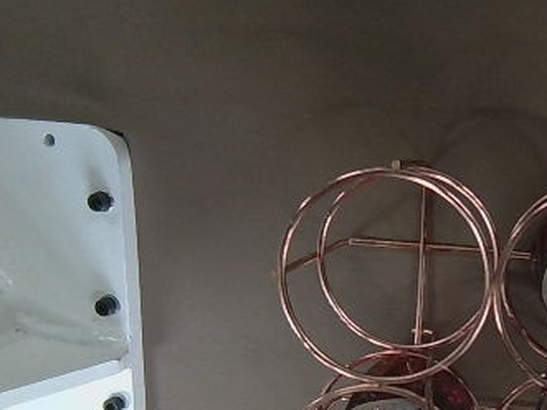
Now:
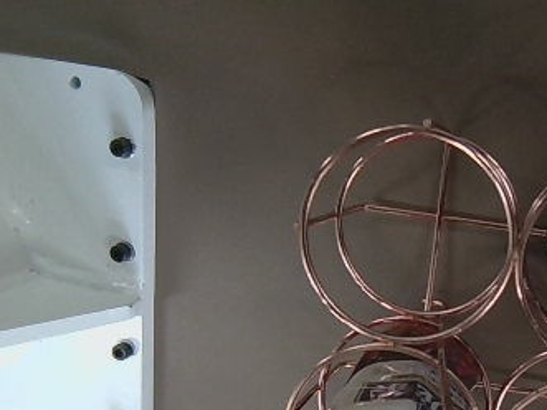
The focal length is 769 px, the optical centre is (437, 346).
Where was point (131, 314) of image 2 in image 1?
[120, 368]
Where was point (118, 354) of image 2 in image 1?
[109, 409]
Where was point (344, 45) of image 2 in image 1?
[315, 85]
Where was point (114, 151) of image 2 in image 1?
[93, 205]
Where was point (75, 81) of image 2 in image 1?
[49, 139]
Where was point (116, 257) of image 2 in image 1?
[102, 311]
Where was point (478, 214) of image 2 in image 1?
[460, 242]
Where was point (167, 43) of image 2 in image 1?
[139, 96]
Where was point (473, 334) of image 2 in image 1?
[462, 363]
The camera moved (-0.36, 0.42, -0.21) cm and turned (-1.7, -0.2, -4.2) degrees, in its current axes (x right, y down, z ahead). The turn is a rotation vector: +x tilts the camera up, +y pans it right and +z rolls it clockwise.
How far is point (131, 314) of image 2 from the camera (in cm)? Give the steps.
Match in image 1: (120, 368)
Lens distortion: small
Corrected for the turn = (120, 368) rotated by (1.7, 0.2, 4.2) degrees = (123, 322)
Shift in x = 123 - 131 = -8 px, too small to triangulate
Depth by eye ≈ 43.0 cm
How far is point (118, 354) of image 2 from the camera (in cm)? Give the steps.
Match in image 1: (109, 409)
Lens distortion: small
Corrected for the turn = (109, 409) rotated by (1.7, 0.2, 4.2) degrees = (110, 362)
Shift in x = 110 - 118 = -8 px, too small to triangulate
Depth by eye ≈ 45.0 cm
